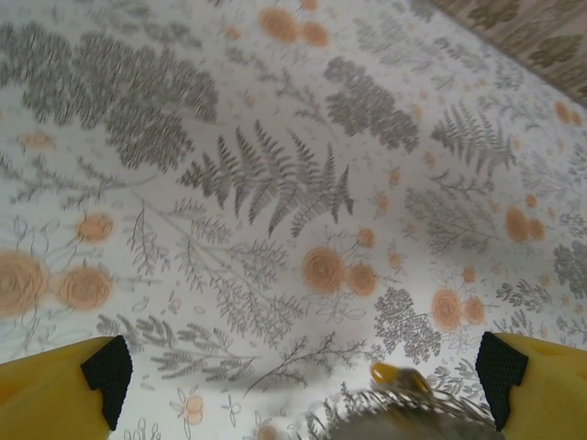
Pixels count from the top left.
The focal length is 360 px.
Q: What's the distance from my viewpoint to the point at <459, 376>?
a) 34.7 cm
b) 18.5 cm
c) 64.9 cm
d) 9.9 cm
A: a
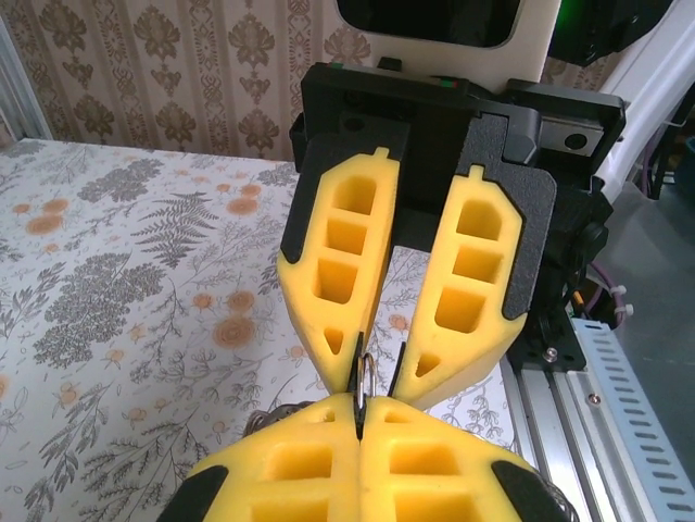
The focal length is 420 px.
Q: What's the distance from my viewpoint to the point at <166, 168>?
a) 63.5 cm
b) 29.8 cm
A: a
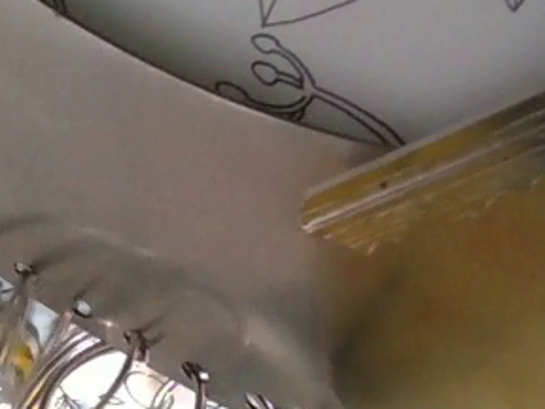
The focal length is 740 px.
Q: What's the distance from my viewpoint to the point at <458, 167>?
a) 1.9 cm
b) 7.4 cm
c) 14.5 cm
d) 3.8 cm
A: b
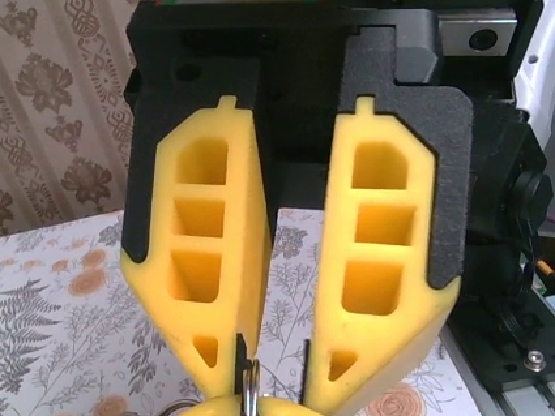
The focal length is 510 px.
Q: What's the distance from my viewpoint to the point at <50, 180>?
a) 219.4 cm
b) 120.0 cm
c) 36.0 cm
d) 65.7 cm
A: d
